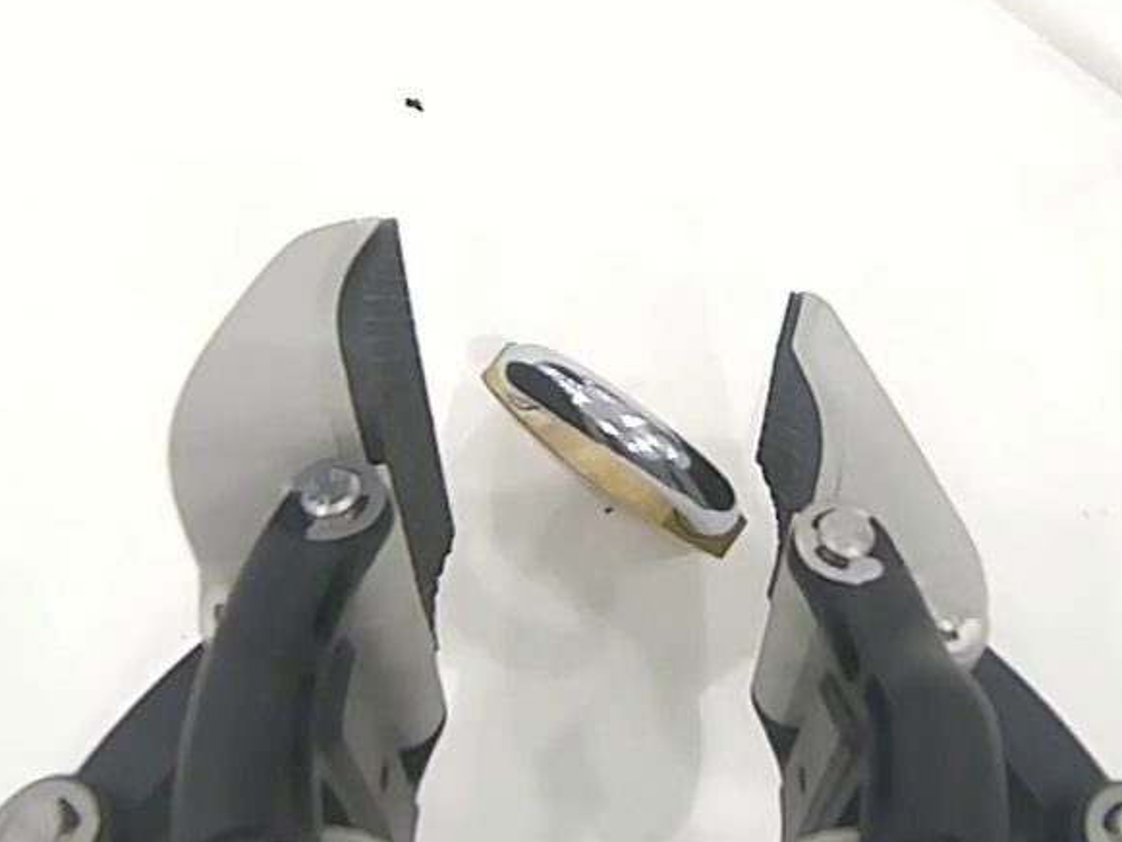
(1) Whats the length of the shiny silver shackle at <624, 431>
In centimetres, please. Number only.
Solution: 4.6
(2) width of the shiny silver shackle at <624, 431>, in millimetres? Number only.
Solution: 14
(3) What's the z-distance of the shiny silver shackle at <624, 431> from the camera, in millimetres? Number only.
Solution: 137
